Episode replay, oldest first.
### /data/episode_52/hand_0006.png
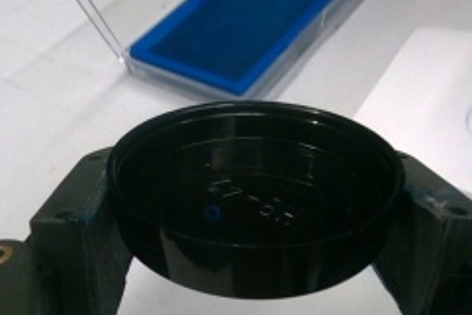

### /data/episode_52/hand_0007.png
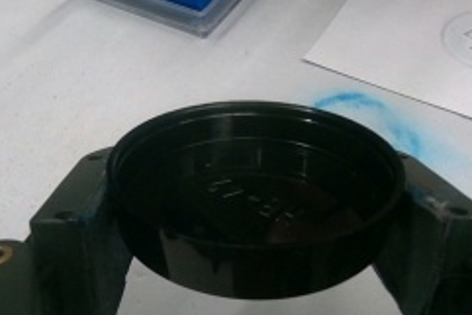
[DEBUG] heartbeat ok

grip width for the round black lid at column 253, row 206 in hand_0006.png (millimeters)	55
